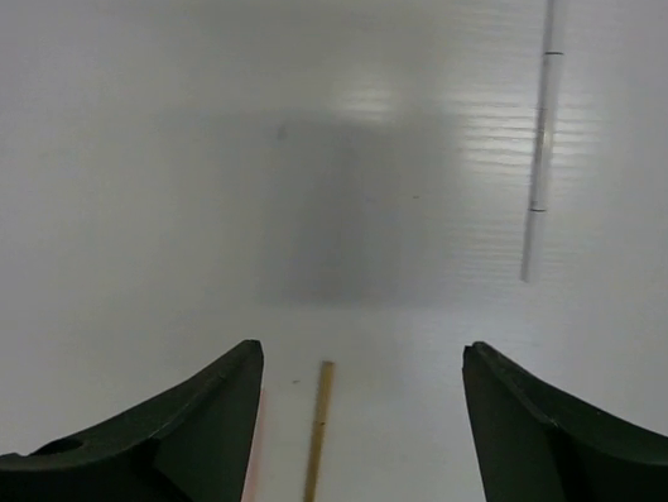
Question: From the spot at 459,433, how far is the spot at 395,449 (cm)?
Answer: 4.1

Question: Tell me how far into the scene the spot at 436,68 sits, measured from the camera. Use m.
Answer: 0.240

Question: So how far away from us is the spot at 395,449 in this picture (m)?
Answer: 0.307

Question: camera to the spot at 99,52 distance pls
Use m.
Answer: 0.259

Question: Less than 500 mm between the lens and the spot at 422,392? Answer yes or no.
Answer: Yes

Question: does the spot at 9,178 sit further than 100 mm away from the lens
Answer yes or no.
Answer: Yes

